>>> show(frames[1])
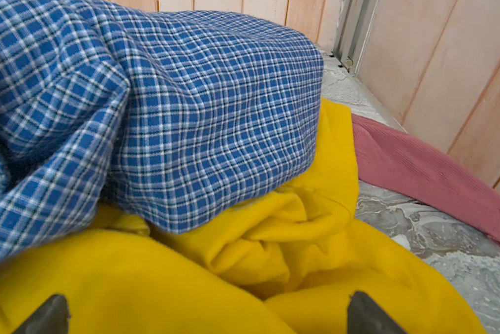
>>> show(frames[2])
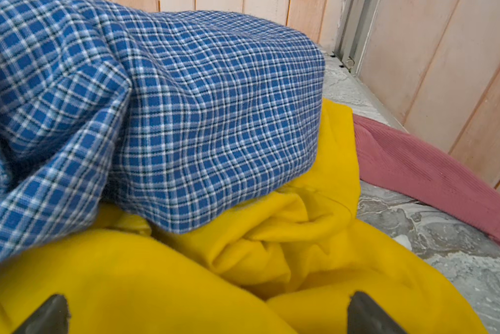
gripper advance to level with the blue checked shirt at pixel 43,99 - 5 cm.
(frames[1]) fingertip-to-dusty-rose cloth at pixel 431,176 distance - 25 cm.
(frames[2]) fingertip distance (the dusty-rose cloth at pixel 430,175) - 25 cm.
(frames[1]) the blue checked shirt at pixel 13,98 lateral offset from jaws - 6 cm to the left.
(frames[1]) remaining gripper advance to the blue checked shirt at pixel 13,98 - 4 cm.
